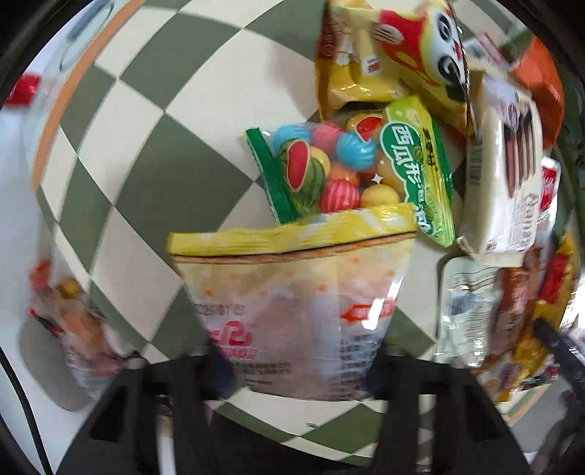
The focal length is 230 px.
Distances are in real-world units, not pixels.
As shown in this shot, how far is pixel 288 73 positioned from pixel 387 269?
112 millimetres

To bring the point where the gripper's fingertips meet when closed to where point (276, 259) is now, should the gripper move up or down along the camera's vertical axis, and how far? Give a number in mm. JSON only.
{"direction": "up", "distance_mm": 31}

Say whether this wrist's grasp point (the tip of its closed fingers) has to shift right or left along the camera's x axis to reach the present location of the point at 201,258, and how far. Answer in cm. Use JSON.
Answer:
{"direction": "left", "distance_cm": 2.7}

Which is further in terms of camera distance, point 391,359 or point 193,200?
point 193,200

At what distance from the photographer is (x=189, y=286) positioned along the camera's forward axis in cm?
6.5

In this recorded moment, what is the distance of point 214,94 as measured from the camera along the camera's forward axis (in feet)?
0.33

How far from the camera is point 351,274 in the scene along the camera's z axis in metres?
0.06

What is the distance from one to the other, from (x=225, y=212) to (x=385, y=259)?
8.6 centimetres

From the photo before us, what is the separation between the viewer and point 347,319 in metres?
0.06

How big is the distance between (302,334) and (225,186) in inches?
3.30

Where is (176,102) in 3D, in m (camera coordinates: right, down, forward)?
(-0.071, -0.087, 0.102)

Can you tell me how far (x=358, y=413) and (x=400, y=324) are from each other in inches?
3.48

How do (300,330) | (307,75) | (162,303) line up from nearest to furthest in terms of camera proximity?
(300,330) < (307,75) < (162,303)

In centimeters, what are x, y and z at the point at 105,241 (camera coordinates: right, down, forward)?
(-13.7, -0.4, 12.2)

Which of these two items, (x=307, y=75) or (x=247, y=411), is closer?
(x=307, y=75)

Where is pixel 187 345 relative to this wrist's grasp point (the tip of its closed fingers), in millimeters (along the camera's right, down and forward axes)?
(-73, 34, 3)

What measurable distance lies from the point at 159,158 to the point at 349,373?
145 mm

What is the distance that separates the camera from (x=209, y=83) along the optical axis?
3.92 inches

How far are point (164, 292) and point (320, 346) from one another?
0.11m

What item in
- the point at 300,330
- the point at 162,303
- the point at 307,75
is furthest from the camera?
the point at 162,303

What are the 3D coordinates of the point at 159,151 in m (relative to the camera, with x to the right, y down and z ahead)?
(-0.080, -0.057, 0.109)

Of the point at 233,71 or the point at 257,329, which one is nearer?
the point at 257,329

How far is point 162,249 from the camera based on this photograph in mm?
121

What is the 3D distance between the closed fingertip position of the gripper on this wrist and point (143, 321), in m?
0.11

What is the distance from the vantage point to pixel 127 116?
0.342 ft

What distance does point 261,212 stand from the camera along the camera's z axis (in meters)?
0.12

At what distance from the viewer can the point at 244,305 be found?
0.07m
